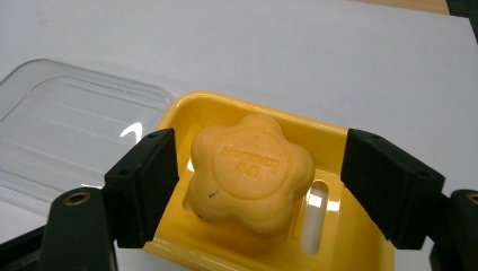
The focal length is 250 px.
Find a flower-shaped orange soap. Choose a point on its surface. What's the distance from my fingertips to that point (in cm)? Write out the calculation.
Where the fingertips would meet: pixel (258, 149), depth ≈ 11.2 cm
Flower-shaped orange soap: pixel (251, 174), depth ≈ 11.2 cm
Ahead = object depth - fingertip depth = 11.2 - 11.2 = 0.0 cm
Right of the fingertips ≈ -0.3 cm
Down from the fingertips ≈ 1.1 cm
Total distance = √(ahead² + right² + down²) = √(0.0² + (-0.3)² + 1.1²) = 1.1 cm
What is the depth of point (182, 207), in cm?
14.1
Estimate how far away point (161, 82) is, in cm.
20.3
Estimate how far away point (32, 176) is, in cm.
16.1
